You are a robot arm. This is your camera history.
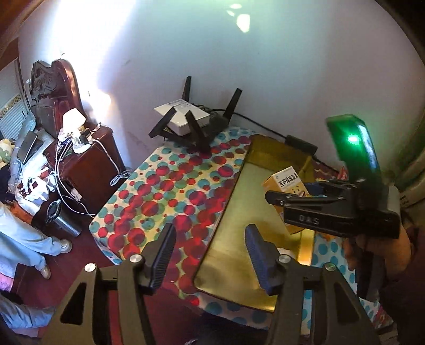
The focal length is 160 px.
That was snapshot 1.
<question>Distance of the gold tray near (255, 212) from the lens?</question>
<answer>28.6 centimetres</answer>
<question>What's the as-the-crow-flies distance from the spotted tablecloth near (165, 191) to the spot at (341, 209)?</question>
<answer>28.2 centimetres</answer>
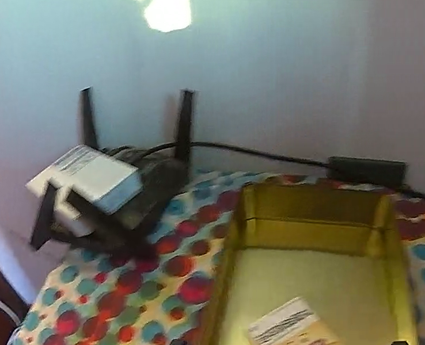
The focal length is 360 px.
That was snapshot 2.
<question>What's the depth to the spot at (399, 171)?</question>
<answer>40.0 centimetres</answer>
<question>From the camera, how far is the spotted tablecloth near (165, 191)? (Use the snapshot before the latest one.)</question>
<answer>30.5 centimetres</answer>
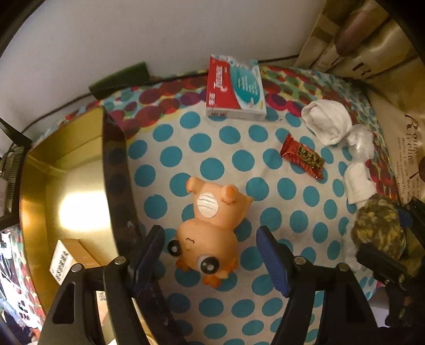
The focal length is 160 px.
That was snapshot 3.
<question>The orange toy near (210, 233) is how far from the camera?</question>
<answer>10.5 centimetres</answer>
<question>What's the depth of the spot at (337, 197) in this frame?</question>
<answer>15.8 centimetres</answer>
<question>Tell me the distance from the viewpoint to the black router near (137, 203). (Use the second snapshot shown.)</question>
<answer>38.1 centimetres</answer>
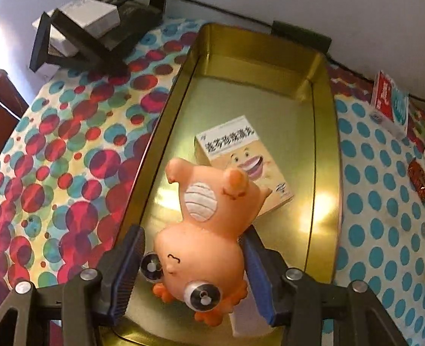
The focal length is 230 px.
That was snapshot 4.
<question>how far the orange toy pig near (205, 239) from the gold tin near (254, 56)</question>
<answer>24.9 centimetres</answer>
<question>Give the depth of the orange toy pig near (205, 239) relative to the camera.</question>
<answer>10.0 centimetres</answer>
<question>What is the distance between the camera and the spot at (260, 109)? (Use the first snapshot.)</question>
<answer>40.3 centimetres</answer>
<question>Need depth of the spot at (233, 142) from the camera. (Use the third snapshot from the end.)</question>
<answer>45.6 centimetres</answer>
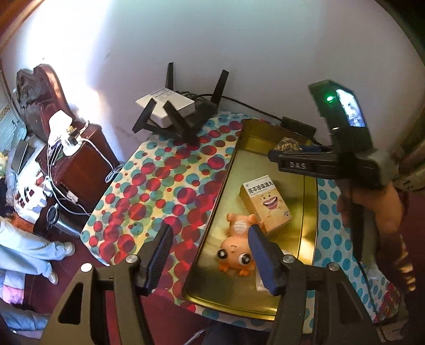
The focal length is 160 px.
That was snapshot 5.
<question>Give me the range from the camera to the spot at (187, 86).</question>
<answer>40.0 centimetres</answer>
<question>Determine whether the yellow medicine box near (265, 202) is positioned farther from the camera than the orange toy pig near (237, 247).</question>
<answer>yes</answer>
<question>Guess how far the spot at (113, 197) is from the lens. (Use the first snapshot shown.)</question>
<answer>28.5 centimetres</answer>
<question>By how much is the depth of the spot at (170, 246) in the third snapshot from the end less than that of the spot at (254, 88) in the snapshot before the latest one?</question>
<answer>14.9 centimetres</answer>
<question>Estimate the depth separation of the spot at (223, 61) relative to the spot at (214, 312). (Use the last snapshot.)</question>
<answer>13.4 centimetres</answer>
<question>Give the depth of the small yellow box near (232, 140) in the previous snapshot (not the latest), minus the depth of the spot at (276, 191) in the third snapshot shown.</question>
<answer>3.3 centimetres</answer>
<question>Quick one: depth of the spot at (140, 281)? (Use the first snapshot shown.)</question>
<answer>6.5 centimetres</answer>
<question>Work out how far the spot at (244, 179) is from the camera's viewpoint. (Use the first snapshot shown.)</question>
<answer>33.3 centimetres</answer>
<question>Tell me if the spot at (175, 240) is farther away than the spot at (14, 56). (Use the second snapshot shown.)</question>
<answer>no</answer>
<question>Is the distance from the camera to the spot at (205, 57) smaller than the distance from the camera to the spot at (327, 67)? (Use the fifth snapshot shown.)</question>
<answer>no</answer>
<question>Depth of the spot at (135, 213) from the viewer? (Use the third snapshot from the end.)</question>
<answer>14.6 centimetres</answer>
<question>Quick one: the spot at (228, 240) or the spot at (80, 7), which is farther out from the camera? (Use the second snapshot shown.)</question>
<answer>the spot at (80, 7)</answer>
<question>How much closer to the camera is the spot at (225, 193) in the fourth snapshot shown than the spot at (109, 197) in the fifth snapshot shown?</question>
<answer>16.7 centimetres</answer>
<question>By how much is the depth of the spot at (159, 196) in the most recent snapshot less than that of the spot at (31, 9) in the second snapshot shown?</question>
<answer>13.9 centimetres</answer>
